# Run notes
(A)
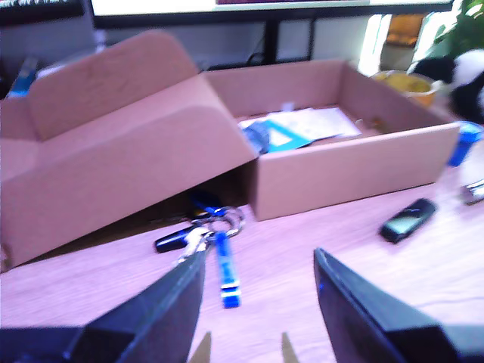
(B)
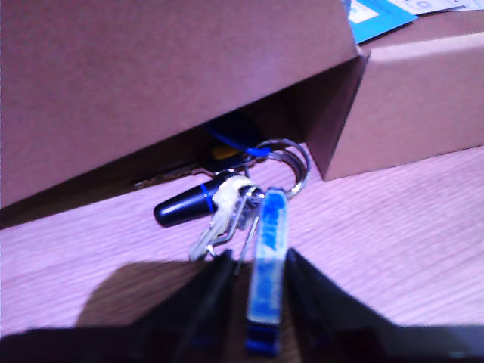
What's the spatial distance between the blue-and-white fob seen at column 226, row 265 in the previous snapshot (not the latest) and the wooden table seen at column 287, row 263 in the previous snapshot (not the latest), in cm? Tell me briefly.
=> Just about 5.0 centimeters.
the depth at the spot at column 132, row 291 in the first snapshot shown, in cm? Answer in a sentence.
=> It's roughly 24.5 centimeters from the lens.
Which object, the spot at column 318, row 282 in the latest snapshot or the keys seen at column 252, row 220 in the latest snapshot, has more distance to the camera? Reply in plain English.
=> The keys seen at column 252, row 220 in the latest snapshot.
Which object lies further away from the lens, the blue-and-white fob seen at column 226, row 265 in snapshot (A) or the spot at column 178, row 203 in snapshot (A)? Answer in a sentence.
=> The more distant is the spot at column 178, row 203 in snapshot (A).
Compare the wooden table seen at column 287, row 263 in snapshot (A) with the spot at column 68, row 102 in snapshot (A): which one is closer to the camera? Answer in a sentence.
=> The closer one is the wooden table seen at column 287, row 263 in snapshot (A).
